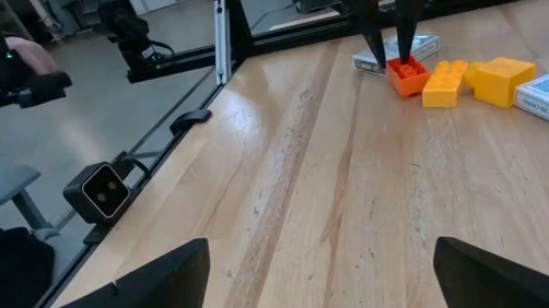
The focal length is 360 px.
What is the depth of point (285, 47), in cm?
64.6
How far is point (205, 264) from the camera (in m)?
0.103
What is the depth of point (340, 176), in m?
0.317
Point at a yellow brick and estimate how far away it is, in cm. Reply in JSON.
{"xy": [440, 94], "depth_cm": 34.5}
